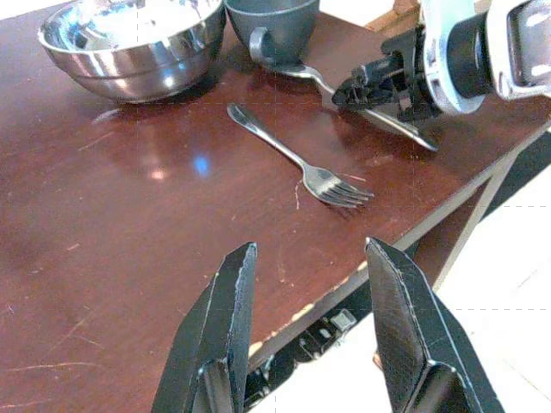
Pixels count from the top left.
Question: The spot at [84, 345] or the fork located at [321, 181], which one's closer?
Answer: the spot at [84, 345]

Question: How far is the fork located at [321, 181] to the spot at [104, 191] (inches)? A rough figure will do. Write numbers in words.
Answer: seven inches

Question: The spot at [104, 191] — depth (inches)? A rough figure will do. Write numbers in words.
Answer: eleven inches

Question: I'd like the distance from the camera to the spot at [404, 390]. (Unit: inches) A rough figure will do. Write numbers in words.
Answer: three inches

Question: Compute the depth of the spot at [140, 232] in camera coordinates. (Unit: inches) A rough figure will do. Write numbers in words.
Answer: ten inches

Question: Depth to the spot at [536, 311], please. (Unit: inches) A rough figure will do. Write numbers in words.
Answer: thirty-four inches

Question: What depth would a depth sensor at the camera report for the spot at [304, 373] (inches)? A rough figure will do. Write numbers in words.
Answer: thirty-two inches

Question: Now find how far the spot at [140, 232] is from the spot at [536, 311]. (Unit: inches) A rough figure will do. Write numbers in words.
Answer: thirty-eight inches

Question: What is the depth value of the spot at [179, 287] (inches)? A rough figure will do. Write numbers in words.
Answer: nine inches

